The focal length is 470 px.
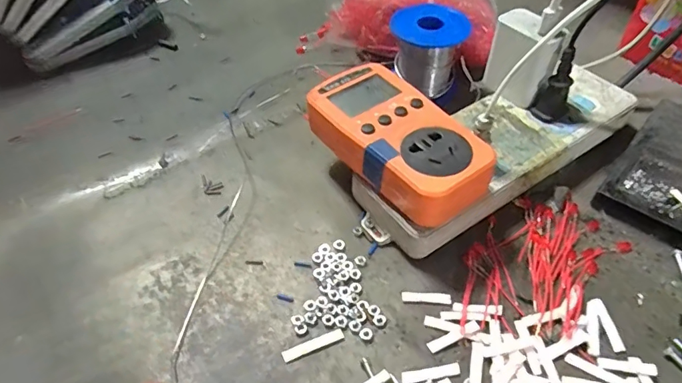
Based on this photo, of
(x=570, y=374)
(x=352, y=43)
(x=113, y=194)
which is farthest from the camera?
(x=352, y=43)

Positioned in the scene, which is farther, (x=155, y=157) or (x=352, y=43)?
(x=352, y=43)

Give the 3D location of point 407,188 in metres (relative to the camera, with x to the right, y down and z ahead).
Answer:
(0.038, -0.002, 0.269)

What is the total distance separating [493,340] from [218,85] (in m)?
0.318

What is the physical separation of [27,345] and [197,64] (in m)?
0.283

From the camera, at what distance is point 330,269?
0.299 m

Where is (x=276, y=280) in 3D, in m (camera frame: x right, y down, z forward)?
(-0.041, 0.057, 0.297)

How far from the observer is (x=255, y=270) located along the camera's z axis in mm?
304

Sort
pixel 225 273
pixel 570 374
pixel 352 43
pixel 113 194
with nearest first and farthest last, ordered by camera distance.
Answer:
1. pixel 570 374
2. pixel 225 273
3. pixel 113 194
4. pixel 352 43

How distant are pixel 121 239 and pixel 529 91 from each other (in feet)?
1.026

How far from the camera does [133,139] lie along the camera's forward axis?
391 millimetres

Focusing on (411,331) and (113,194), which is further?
(113,194)

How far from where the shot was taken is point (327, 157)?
37.1cm

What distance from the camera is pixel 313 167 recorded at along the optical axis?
367 millimetres

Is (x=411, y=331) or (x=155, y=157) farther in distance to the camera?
(x=155, y=157)

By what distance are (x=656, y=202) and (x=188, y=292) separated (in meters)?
0.314

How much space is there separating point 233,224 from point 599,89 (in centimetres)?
30.3

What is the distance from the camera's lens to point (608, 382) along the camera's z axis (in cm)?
25.1

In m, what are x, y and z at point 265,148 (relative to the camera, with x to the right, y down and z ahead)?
(-0.061, -0.035, 0.381)

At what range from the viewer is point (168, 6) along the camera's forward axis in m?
0.506

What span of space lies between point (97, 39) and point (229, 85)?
5.89 inches

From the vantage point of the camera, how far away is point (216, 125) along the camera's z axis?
39.7cm

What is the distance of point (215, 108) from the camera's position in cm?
41.4
